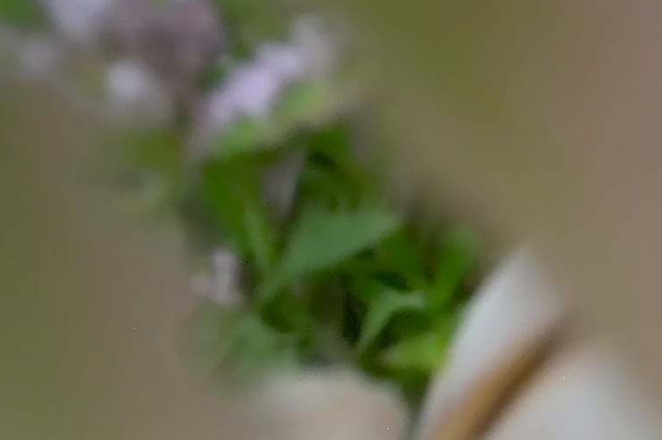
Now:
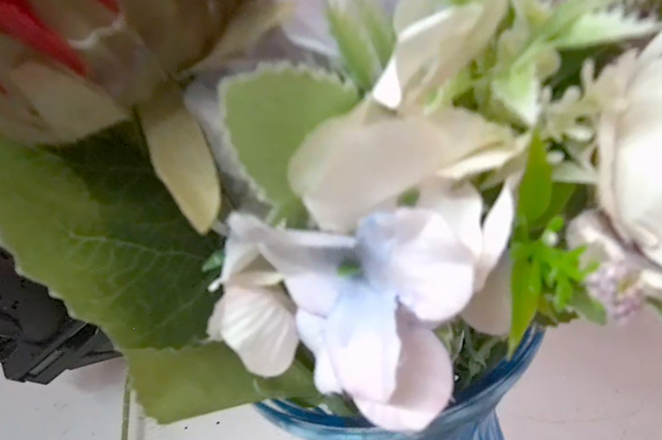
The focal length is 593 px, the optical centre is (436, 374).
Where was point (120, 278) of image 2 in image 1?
moved
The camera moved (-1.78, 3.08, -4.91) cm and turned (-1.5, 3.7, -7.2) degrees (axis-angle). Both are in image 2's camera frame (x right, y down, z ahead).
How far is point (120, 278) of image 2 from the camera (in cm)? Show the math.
Match in image 1: it moved, so can't triangulate
Depth ~ 11.5 cm
